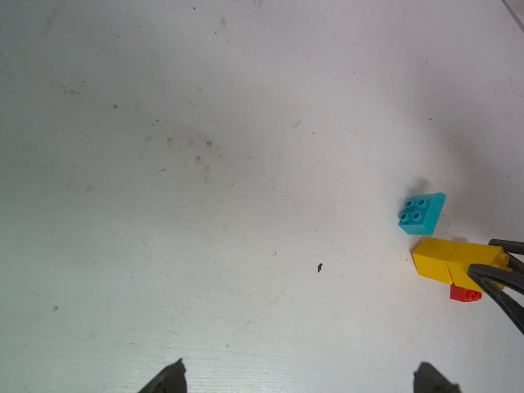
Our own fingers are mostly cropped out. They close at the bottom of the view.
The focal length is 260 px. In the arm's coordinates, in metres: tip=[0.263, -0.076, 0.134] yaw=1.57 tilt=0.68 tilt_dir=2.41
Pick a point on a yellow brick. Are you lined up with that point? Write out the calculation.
Yellow brick: pixel (436, 250)
Spot straight below the gripper: (222, 299)
Offset right in the picture ~ 0.224 m
Offset up in the picture ~ 0.031 m
Picture right, in the arm's axes = (cos(yaw), sin(yaw)) = (cos(1.57), sin(1.57)) = (0.001, 1.000)
Picture up, in the arm's axes = (-sin(yaw), cos(yaw)) = (-1.000, 0.001)
Move = offset right * picture right + offset up * picture up = 0.224 * (0.001, 1.000) + 0.031 * (-1.000, 0.001) = (-0.031, 0.224) m
Goal = tip + move = (0.263, -0.076) + (-0.031, 0.224) = (0.232, 0.148) m
Length of the move = sqrt((-0.031)**2 + 0.224**2) = 0.226 m
Lined up (within 0.02 m)? 0.226 >= 0.02, so no
